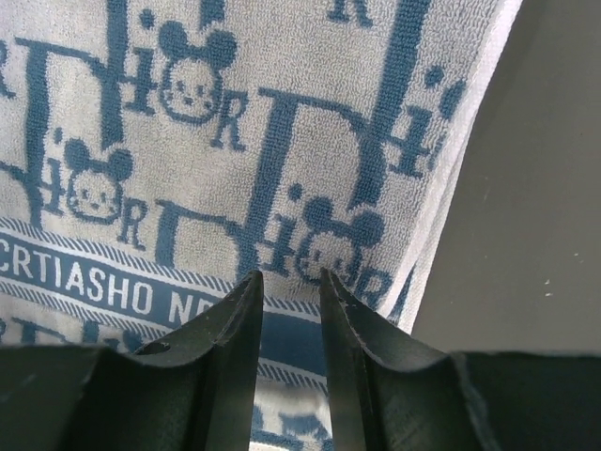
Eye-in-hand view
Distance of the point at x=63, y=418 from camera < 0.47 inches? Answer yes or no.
no
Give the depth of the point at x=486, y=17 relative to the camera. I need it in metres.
About 0.118 metres.
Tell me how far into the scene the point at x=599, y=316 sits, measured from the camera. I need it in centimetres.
That's 14.5 centimetres.
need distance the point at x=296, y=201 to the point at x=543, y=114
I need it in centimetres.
Best guess: 9.7 centimetres.
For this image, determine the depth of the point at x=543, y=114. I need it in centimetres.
About 13.3 centimetres from the camera.
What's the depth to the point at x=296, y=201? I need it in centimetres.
About 15.2 centimetres from the camera.
